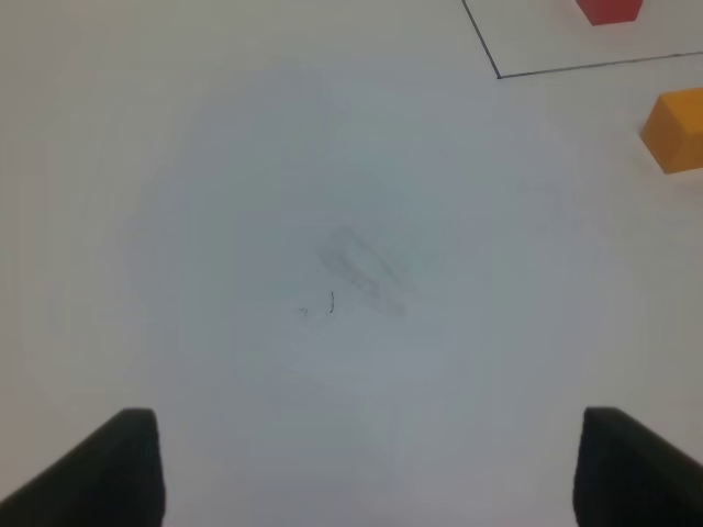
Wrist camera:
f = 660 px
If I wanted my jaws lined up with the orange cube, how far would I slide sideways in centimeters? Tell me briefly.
Approximately 20.9 centimetres to the right.
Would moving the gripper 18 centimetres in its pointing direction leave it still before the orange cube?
yes
